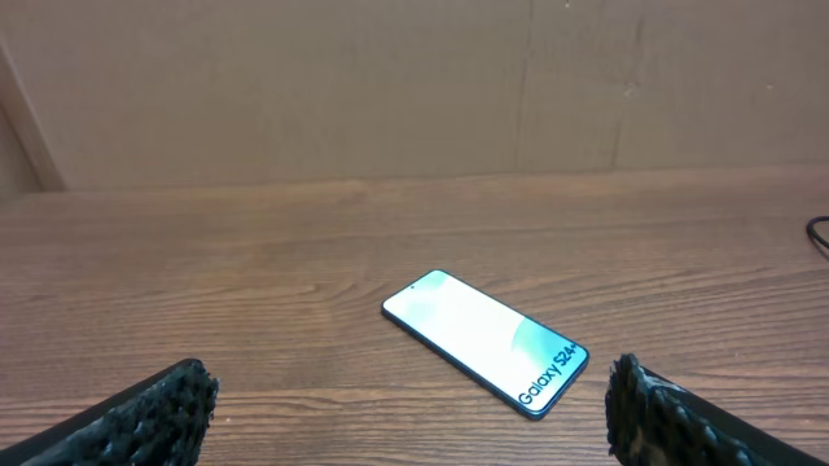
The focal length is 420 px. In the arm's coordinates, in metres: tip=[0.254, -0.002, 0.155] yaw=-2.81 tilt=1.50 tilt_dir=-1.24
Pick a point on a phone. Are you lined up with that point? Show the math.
Phone: pixel (508, 351)
Spot straight below the gripper: below the image
Offset right in the image ≈ 0.067 m
Offset up in the image ≈ 0.159 m
Image right, in the arm's axes = (cos(yaw), sin(yaw)) = (cos(-2.81), sin(-2.81)) = (-0.946, -0.326)
Image up, in the arm's axes = (-sin(yaw), cos(yaw)) = (0.326, -0.946)
Move = offset right × image right + offset up × image up = 0.067 × (-0.946, -0.326) + 0.159 × (0.326, -0.946) = (-0.012, -0.172) m
Target = tip + move = (0.254, -0.002) + (-0.012, -0.172) = (0.242, -0.174) m
Distance to move = √((-0.012)² + (-0.172)²) = 0.172 m
Lined up (within 0.02 m)? 0.172 ≥ 0.02, so no
